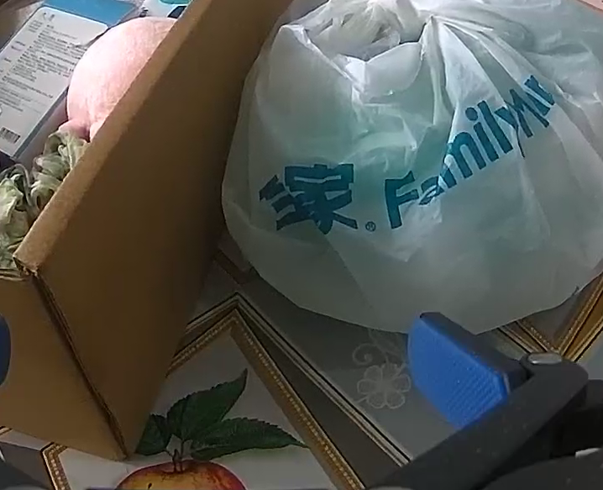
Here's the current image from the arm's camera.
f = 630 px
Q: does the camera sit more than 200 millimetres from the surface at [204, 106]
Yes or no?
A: Yes.
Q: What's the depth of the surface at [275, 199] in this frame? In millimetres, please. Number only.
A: 268
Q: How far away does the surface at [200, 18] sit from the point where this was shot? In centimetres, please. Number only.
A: 26
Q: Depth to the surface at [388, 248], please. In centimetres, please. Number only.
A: 25
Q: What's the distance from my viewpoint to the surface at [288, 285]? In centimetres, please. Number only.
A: 27
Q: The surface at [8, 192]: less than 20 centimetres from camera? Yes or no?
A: No.
